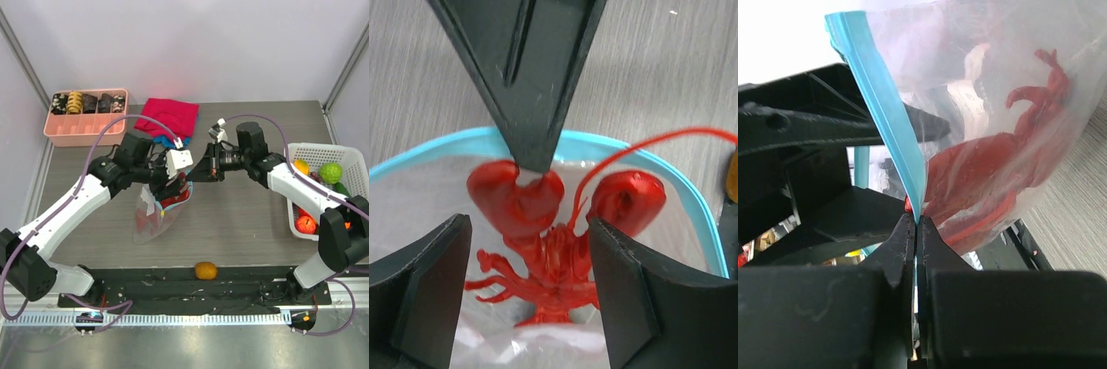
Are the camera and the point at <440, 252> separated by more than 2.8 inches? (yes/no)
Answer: Yes.
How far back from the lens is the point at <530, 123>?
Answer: Approx. 4.4 inches.
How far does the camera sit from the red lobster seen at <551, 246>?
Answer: Approx. 8.0 inches.
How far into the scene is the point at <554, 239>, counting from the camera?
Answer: Approx. 8.0 inches.
